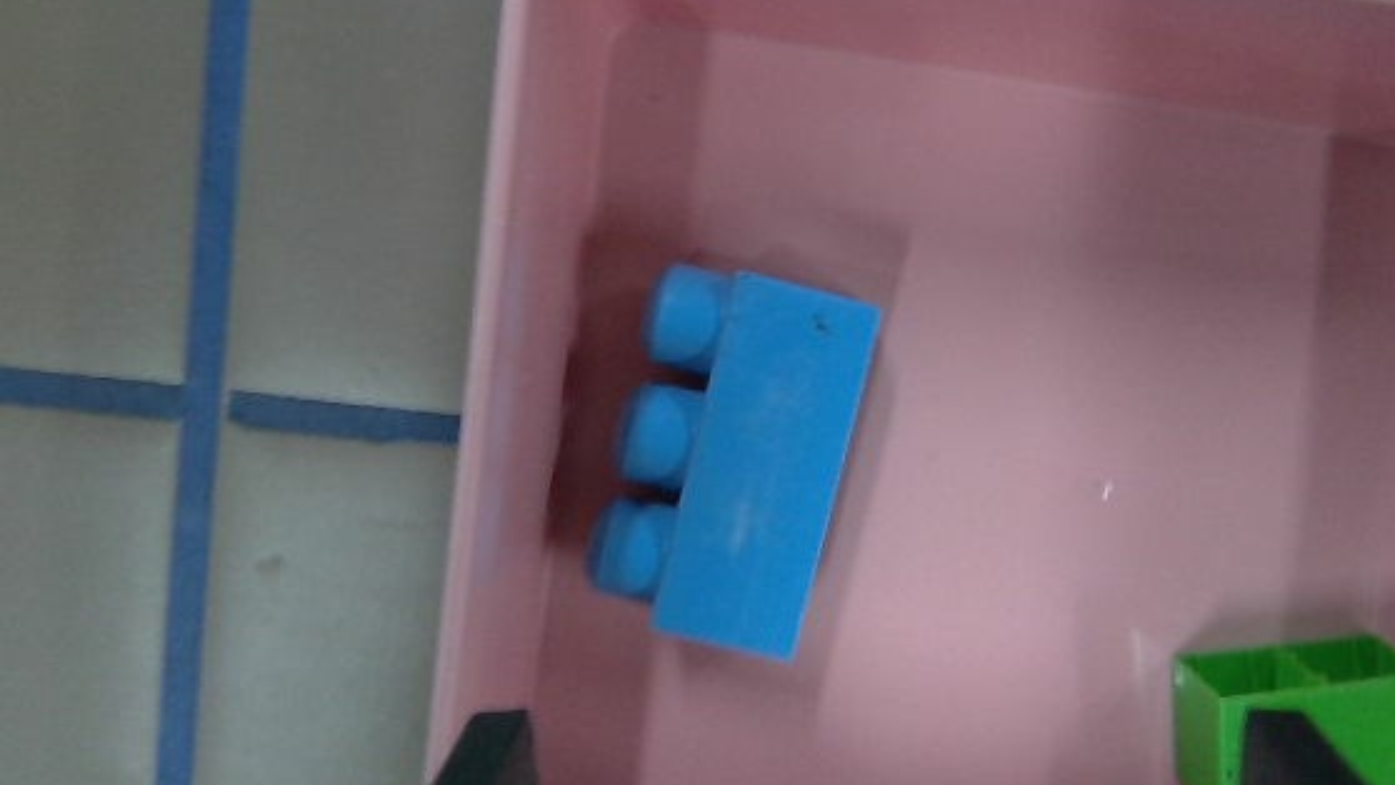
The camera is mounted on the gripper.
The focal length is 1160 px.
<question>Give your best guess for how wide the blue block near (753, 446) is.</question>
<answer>5.8 cm</answer>
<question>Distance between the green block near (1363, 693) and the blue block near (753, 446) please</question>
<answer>18.2 cm</answer>
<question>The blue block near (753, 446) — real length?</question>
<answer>9.5 cm</answer>
